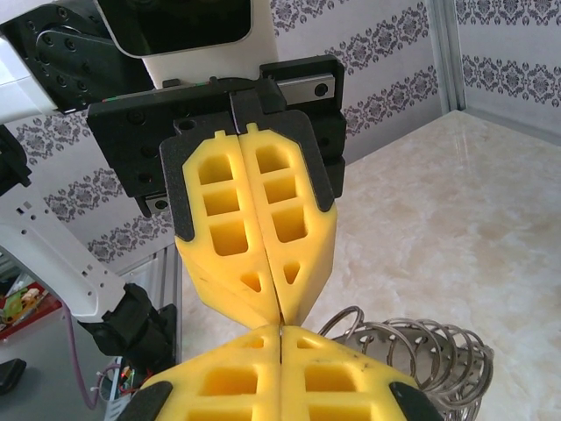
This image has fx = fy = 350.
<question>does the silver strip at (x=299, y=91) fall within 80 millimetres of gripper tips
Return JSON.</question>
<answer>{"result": false}</answer>
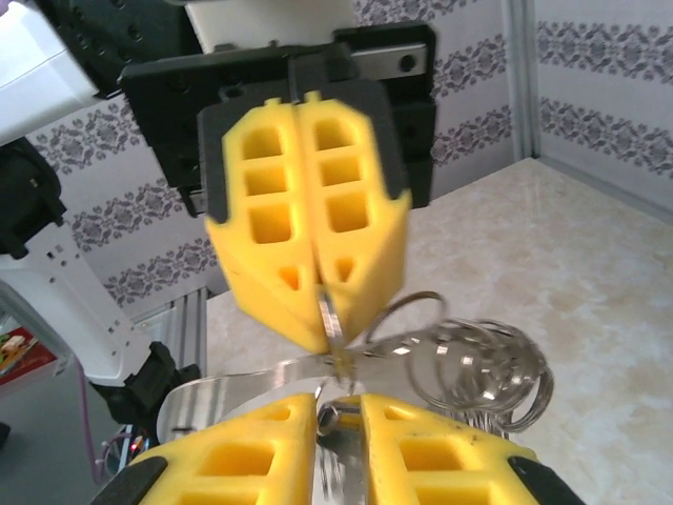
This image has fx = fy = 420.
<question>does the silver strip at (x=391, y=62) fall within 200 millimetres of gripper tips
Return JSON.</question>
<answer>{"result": true}</answer>
